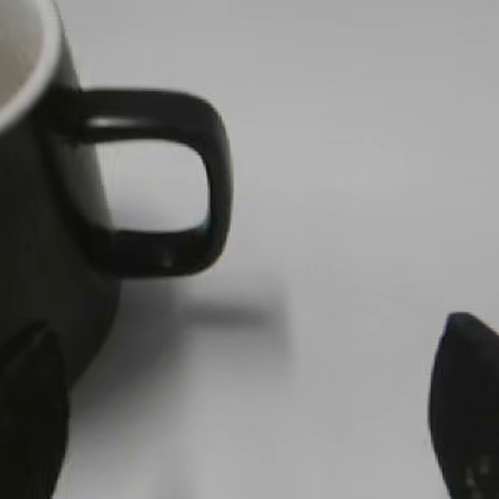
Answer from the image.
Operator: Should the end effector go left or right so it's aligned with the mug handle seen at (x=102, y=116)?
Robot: Left, no doubt.
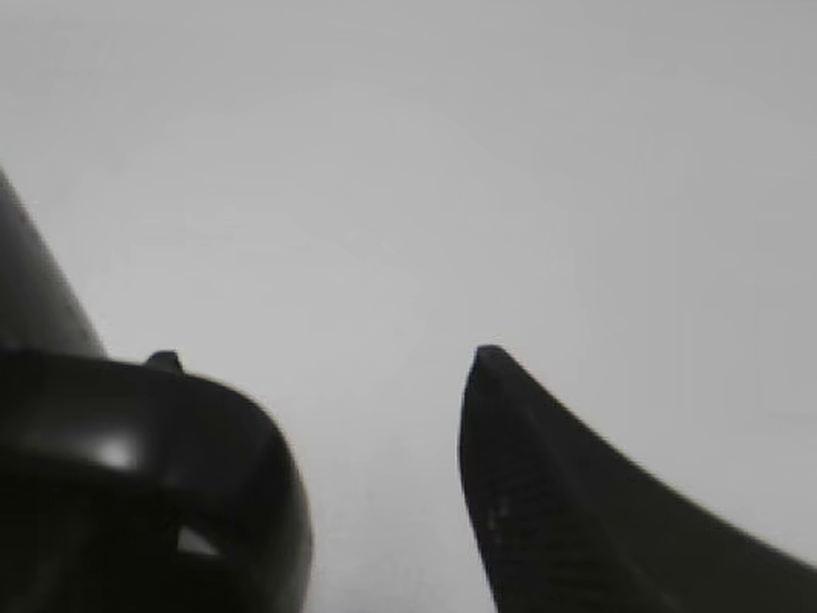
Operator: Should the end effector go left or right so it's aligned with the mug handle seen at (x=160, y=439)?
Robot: Left, no doubt.
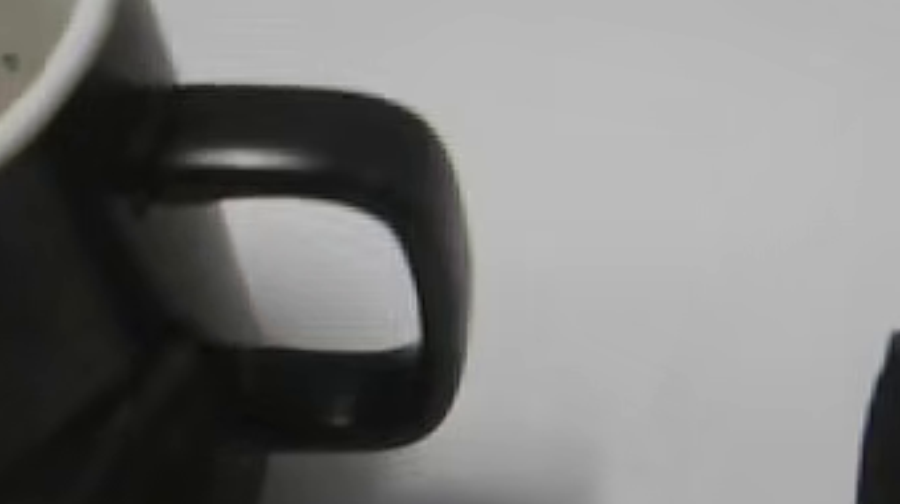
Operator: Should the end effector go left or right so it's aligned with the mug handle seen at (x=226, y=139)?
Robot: Left, no doubt.
